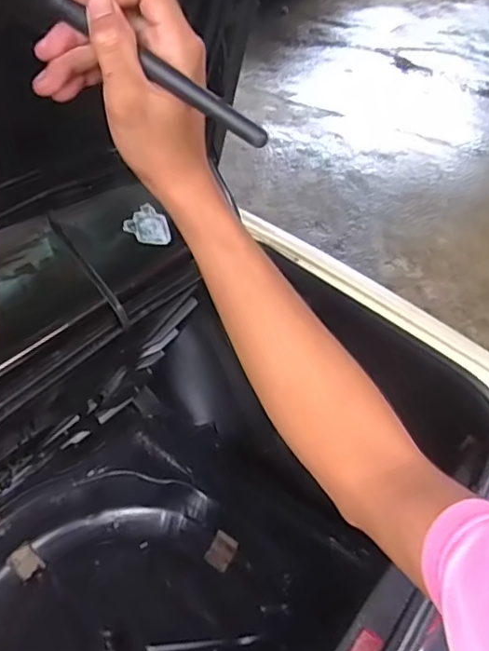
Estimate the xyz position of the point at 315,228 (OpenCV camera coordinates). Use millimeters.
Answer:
(346, -481, 2808)

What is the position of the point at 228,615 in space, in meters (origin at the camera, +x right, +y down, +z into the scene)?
(-0.036, 0.596, 1.218)

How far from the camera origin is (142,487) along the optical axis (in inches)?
54.11

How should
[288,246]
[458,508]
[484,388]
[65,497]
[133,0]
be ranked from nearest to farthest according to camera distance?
1. [133,0]
2. [458,508]
3. [484,388]
4. [288,246]
5. [65,497]

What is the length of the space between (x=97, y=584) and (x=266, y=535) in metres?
0.39

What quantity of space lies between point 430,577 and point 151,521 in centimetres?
110.8

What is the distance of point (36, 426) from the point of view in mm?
774

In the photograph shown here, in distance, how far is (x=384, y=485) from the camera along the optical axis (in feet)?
1.23

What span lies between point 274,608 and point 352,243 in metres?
1.93

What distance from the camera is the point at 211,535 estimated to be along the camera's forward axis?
52.71 inches

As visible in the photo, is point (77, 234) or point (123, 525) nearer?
point (77, 234)

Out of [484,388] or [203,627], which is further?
[203,627]

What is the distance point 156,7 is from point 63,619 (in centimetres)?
126.5

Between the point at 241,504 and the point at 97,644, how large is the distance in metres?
0.41

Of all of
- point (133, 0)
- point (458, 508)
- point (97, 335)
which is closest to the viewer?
point (133, 0)

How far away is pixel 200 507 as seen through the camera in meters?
1.35

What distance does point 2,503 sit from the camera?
45.72 inches

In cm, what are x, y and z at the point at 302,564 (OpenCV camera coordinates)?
(11.5, 48.7, 121.0)

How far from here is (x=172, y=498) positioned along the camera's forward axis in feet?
4.50

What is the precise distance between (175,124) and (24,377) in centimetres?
44.2

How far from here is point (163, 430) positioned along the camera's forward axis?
135.8 centimetres

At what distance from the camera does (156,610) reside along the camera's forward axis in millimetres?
1241

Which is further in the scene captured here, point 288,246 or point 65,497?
point 65,497
